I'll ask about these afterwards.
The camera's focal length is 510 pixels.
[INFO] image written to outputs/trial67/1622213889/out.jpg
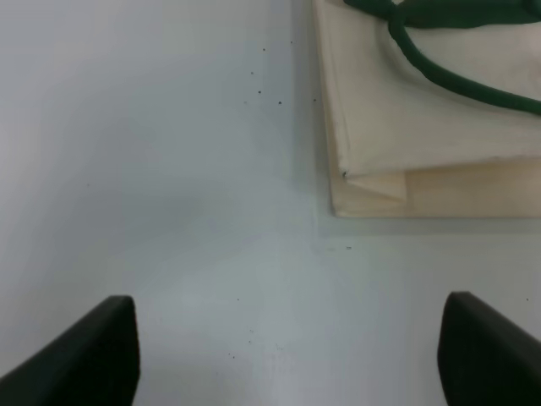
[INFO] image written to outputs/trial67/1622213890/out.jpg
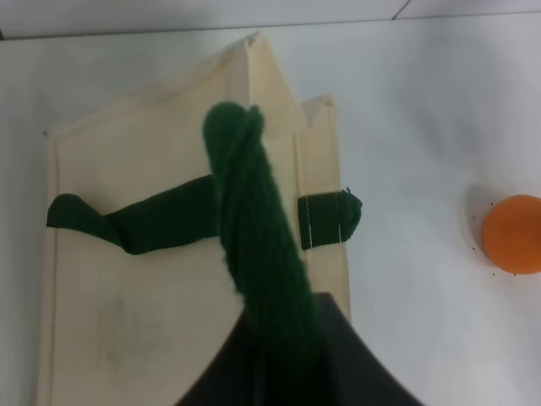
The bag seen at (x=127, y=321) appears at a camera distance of 0.40 m.
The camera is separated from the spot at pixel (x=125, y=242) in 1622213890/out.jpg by 0.40 m.
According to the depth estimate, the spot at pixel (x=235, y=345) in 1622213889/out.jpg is 0.36 m from the camera.
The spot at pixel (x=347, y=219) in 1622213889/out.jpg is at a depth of 0.42 m.
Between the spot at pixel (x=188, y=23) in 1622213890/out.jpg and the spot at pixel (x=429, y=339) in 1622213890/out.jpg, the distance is 0.39 m.
